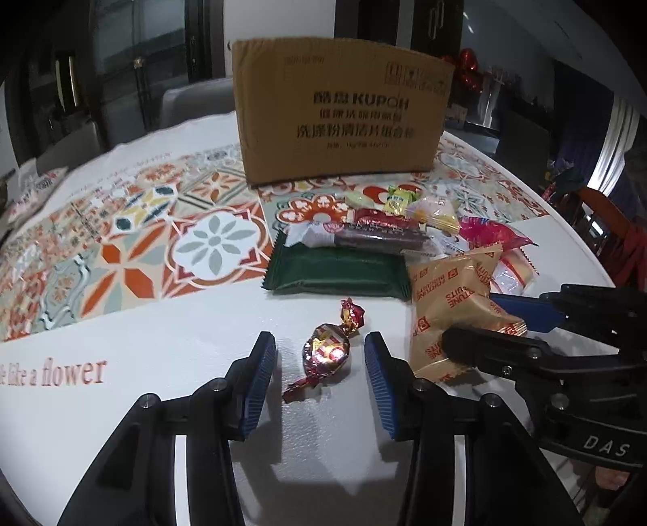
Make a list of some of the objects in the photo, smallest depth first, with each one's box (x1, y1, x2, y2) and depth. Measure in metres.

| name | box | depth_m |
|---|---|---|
| shiny red wrapped candy | [283, 298, 364, 403] | 0.114 |
| dark green snack packet | [262, 232, 411, 301] | 0.152 |
| pink candy wrapper | [460, 217, 535, 252] | 0.179 |
| shiny red wrapped candy | [353, 208, 419, 230] | 0.181 |
| brown cardboard box | [233, 38, 454, 185] | 0.186 |
| yellow candy packet | [404, 194, 460, 235] | 0.187 |
| yellow candy packet | [384, 186, 419, 215] | 0.211 |
| gray chair | [159, 78, 235, 129] | 0.481 |

